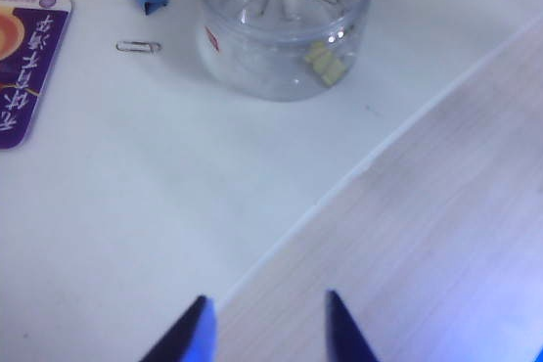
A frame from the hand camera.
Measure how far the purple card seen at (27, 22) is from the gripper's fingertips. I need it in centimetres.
27.8 centimetres
